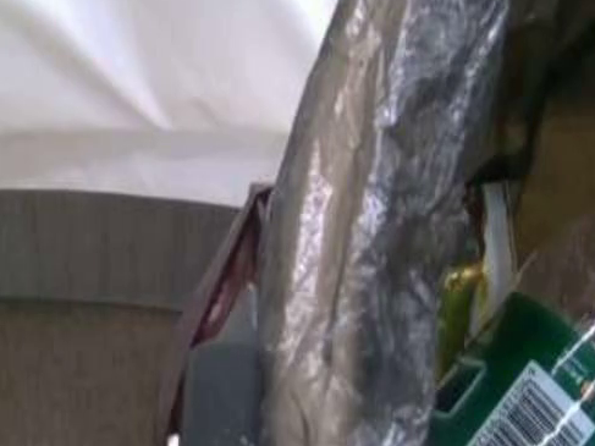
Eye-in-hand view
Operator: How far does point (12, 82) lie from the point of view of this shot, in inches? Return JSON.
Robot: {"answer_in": 9.7}
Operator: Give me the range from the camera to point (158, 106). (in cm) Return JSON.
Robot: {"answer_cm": 25.6}
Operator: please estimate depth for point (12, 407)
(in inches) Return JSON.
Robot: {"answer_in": 19.5}
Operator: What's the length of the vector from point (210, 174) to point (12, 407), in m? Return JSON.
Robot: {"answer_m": 0.332}
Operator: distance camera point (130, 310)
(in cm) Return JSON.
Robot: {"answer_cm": 58.1}
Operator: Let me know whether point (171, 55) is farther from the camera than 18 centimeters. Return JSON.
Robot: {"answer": true}
